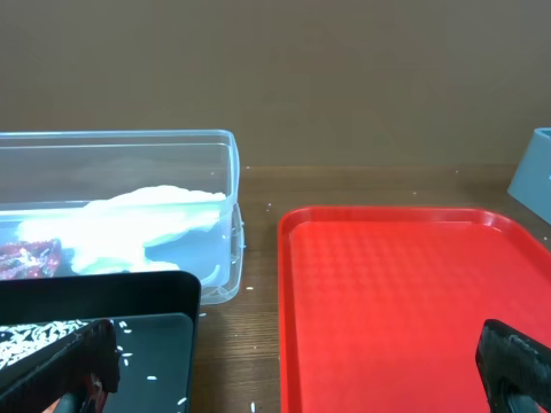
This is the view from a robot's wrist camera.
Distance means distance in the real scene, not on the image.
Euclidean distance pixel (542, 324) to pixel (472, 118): 39cm.
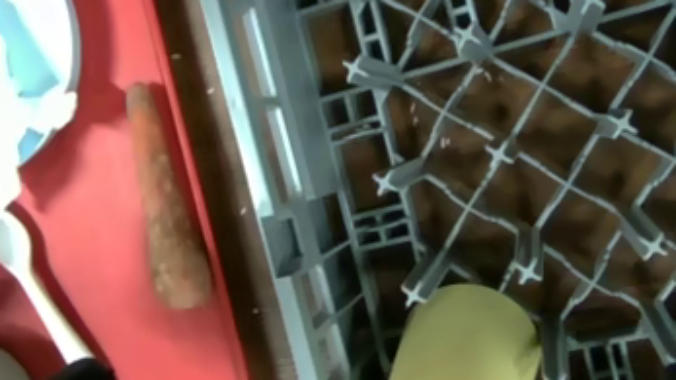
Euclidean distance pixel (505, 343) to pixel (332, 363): 9cm.
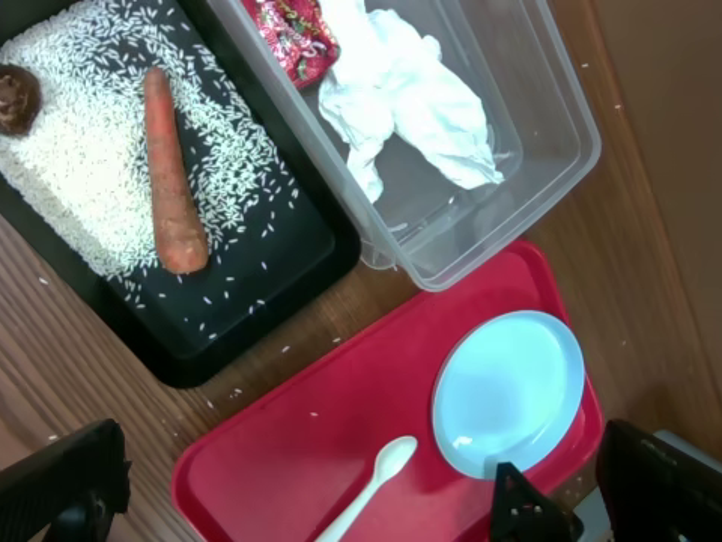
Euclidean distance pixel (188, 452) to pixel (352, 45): 35cm.
